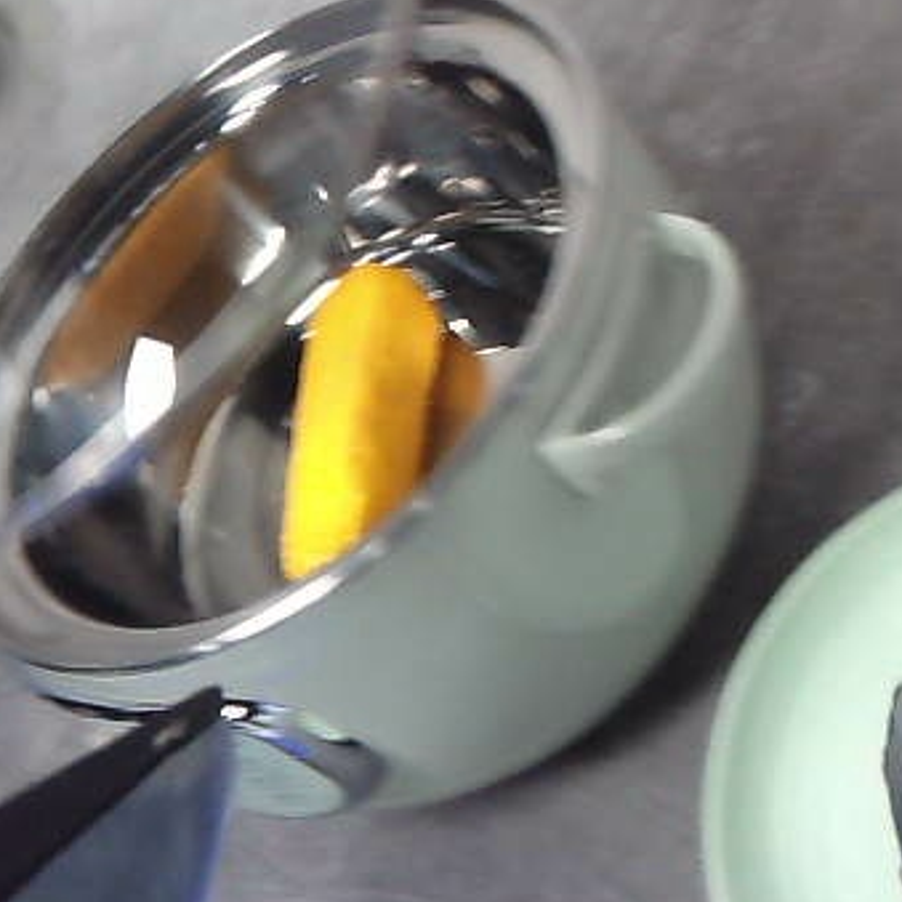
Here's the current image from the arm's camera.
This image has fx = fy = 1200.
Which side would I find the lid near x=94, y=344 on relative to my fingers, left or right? Pretty sure it's left.
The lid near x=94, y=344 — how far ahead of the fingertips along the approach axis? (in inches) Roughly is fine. Around 11 inches forward.
